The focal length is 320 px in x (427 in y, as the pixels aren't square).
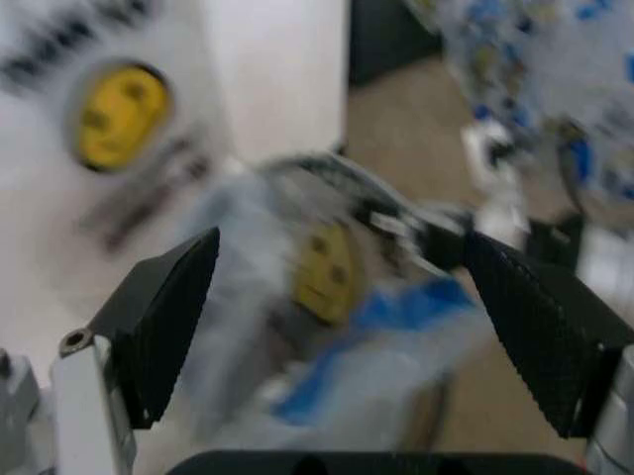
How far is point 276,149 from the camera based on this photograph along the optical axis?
28.23 inches

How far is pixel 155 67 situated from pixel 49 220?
18.6cm

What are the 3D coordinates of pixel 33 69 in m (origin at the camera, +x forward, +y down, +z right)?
(0.316, -0.125, -0.279)

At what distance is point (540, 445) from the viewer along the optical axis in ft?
1.908

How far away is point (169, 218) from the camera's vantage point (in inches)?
20.46

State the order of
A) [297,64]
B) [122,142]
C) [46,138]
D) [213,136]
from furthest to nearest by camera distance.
[297,64], [213,136], [122,142], [46,138]

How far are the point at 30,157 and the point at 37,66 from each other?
0.070 metres

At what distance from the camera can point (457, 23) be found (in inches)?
40.90

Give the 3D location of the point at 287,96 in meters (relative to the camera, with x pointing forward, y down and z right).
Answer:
(0.675, -0.224, -0.058)

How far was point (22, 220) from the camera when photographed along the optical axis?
351 mm

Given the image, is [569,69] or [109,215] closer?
[109,215]

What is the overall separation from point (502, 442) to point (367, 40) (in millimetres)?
985

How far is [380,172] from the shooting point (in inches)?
36.06

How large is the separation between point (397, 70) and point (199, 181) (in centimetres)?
86.7

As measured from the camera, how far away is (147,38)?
1.284ft

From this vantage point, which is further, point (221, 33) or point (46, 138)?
point (221, 33)

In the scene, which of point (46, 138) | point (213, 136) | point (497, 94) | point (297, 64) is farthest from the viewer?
point (497, 94)

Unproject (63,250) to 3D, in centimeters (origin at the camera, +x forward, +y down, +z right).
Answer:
(39.9, 1.1, -31.4)

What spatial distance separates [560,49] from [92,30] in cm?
88.3

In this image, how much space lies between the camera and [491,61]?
0.956 meters

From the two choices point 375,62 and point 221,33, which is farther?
point 375,62

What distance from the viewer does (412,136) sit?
3.222 feet

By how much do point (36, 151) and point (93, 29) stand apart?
11.6 cm
